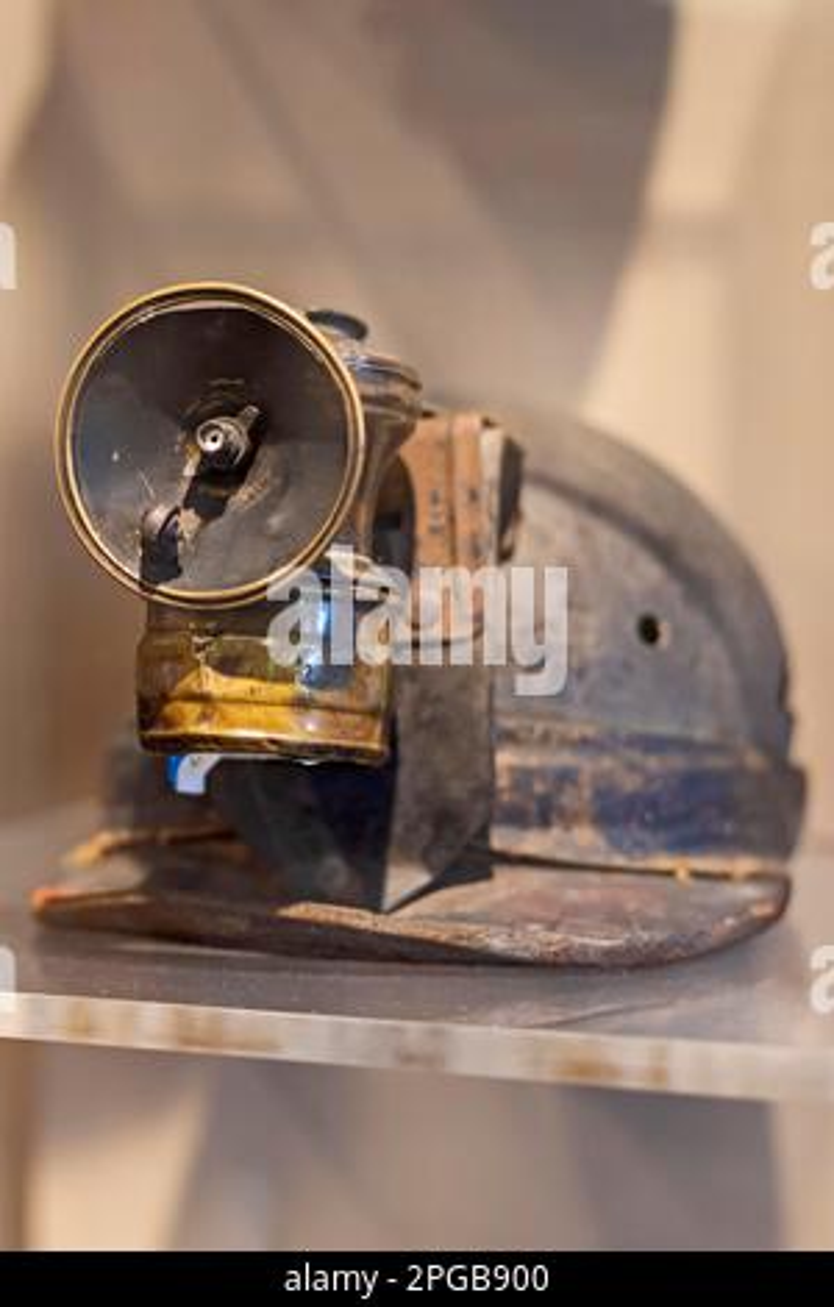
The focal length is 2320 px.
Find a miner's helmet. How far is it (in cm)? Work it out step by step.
Location: (473, 752)
Opposite edges: (73, 374), (774, 919)
Size in the image = sqrt((774 - 73)^2 + (919 - 374)^2) = 888 px
True size: about 22.5 cm
Depth = focal length * true size / size in the image = 2320 * 22.5 / 888 = 58.8 cm
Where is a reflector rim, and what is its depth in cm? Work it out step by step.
Location: (68, 435)
Opposite edges: (193, 607), (218, 282)
Size in the image = sqrt((218 - 193)^2 + (607 - 282)^2) = 326 px
True size: about 7.3 cm
Depth = focal length * true size / size in the image = 2320 * 7.3 / 326 = 52.0 cm
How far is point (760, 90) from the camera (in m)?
0.775
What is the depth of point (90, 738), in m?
0.693
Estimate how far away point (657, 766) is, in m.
0.613
